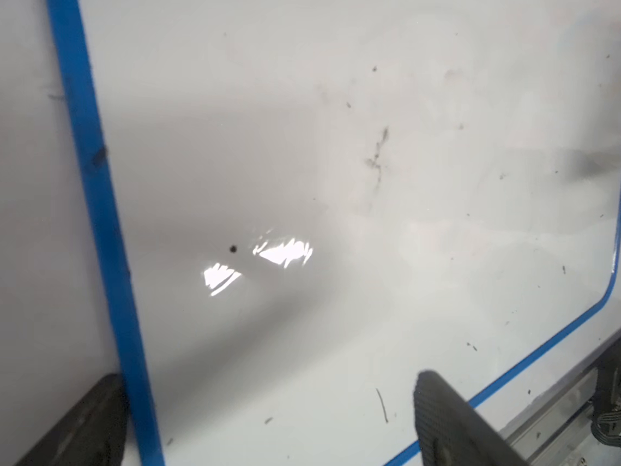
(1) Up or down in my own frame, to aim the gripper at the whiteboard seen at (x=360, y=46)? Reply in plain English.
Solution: To aim directly at the whiteboard seen at (x=360, y=46), the end effector must shift, in its own frame, up.
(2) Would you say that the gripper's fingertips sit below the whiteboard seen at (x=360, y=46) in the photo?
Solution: Yes.
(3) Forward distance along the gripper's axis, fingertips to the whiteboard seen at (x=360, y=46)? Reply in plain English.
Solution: Moving straight along its axis, the tool tip reaches the level of the whiteboard seen at (x=360, y=46) after 6.1 cm.
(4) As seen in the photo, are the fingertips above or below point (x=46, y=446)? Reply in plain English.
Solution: The fingertips appear above point (x=46, y=446) in the photo.
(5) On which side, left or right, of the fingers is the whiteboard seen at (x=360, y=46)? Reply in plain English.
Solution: Horizontally, the whiteboard seen at (x=360, y=46) is offset from the gripper to the right.
